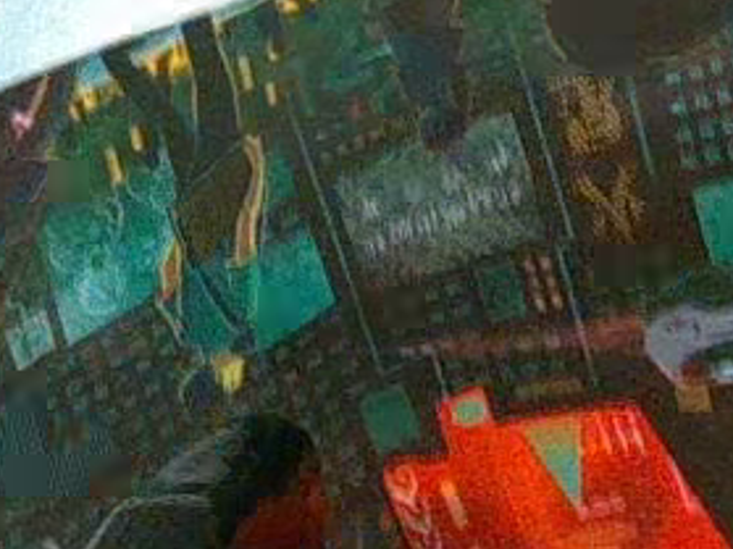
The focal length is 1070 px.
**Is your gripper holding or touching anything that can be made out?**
I can't clearly make out anything being held or touched by my gripper.

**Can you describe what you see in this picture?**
A blurry, tilted view shows a dark, cluttered surface with teal and grey patterns, a bright red-orange object near the bottom, and a dark rounded object to its left.

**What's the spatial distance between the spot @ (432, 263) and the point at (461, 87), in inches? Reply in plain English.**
Around 1.1 in.

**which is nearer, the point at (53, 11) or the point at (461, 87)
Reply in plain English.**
The nearer one is the point at (461, 87).

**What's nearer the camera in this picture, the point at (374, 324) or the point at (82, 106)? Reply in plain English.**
The point at (374, 324) is the nearer one.

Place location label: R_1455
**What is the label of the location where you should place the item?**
The place location label is R_1455.

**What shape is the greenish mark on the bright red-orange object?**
It is a triangle with its point facing down.

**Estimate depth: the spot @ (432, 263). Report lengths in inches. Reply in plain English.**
Estimated at 5.8 in.

